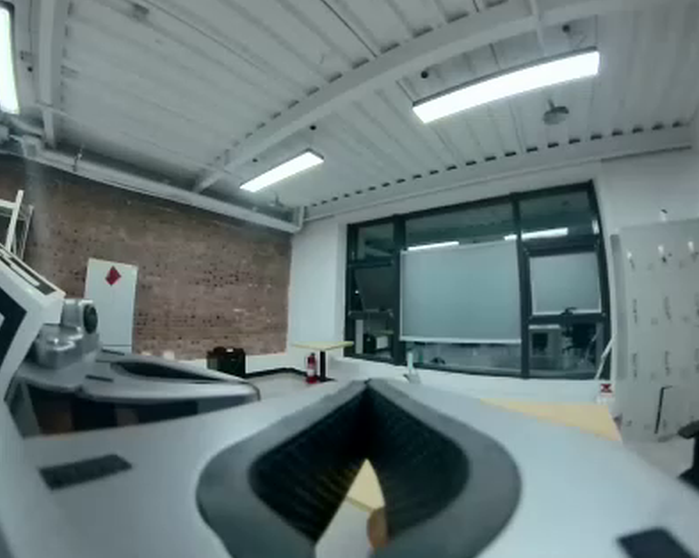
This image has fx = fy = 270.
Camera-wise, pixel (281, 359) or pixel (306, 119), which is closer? pixel (306, 119)
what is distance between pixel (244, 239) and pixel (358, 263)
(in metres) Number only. 1.84
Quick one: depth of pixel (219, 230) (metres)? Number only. 3.73
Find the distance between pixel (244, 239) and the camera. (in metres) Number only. 4.06
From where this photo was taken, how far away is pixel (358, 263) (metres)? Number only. 4.20
